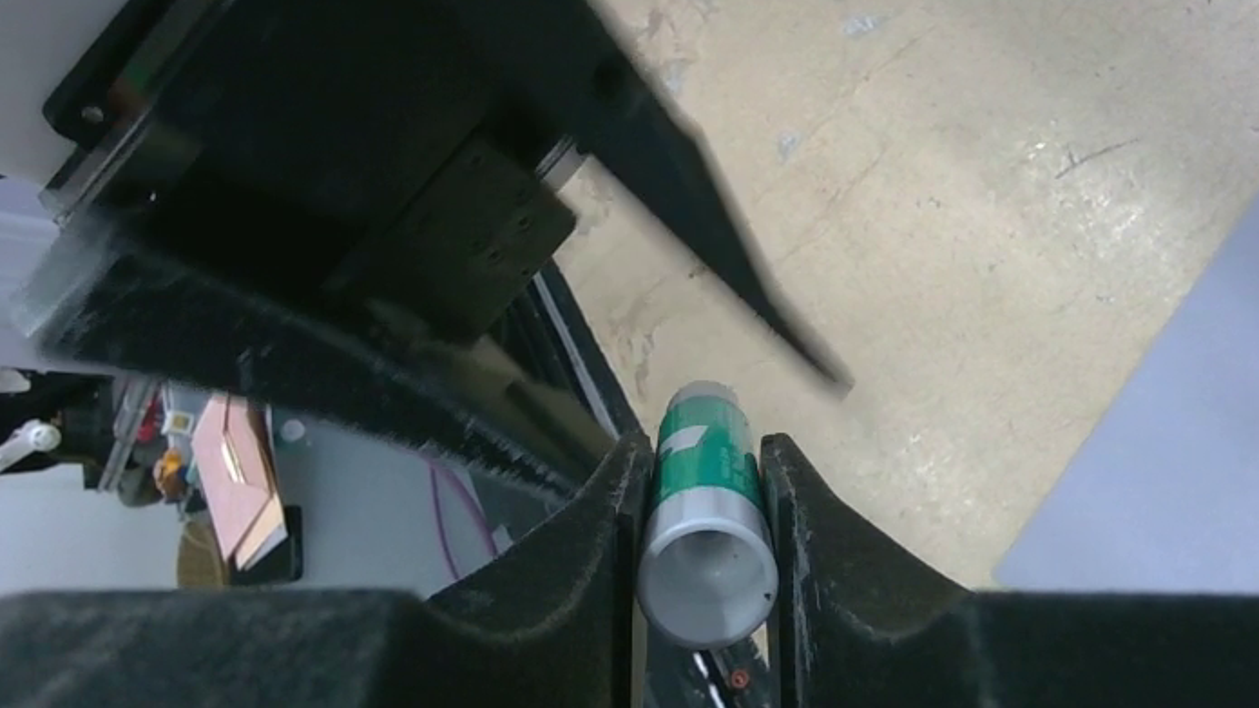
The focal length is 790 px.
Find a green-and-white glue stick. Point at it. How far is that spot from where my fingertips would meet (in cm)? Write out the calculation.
Where the fingertips would meet: at (707, 503), depth ≈ 14.8 cm
Green-and-white glue stick: at (705, 562), depth ≈ 11.2 cm
Ahead = object depth - fingertip depth = 11.2 - 14.8 = -3.6 cm
Right of the fingertips ≈ 0.0 cm
Down from the fingertips ≈ 0.2 cm
Distance = sqrt(ahead^2 + right^2 + down^2) = sqrt((-3.6)^2 + 0.0^2 + 0.2^2) = 3.6 cm
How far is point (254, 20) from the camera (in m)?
0.111
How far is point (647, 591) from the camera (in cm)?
11.1
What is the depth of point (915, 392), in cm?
36.1
